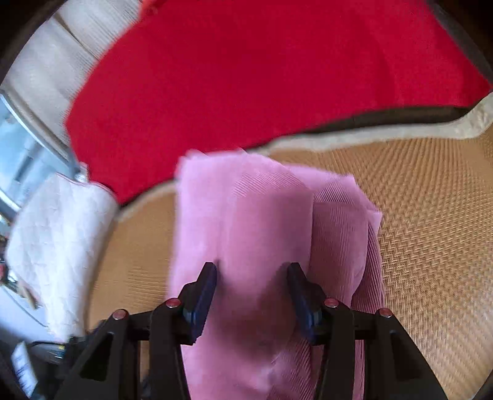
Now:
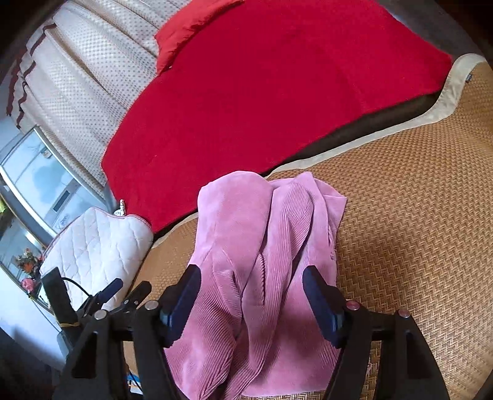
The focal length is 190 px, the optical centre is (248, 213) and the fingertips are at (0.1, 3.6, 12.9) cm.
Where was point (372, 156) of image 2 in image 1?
[401, 157]
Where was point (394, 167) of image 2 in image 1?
[424, 176]
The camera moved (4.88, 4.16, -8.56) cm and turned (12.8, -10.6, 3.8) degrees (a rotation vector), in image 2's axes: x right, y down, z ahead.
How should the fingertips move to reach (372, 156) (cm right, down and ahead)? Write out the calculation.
In image 1: (401, 157)
Lens distortion: too large to triangulate
Depth ≈ 25.2 cm
Right of the camera ≈ 20.2 cm
Down from the camera ≈ -9.3 cm
Offset = (right, down, depth) − fingertips = (20.2, -9.3, 25.2) − (0.1, 3.6, 12.9) = (20.1, -12.9, 12.3) cm
If I closed now, would that point be between the fingertips? no
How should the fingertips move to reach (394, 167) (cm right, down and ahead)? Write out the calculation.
In image 1: (424, 176)
Lens distortion: too large to triangulate
Depth ≈ 20.7 cm
Right of the camera ≈ 20.9 cm
Down from the camera ≈ -6.6 cm
Offset = (right, down, depth) − fingertips = (20.9, -6.6, 20.7) − (0.1, 3.6, 12.9) = (20.8, -10.2, 7.8) cm
If I closed now, would that point be between the fingertips? no
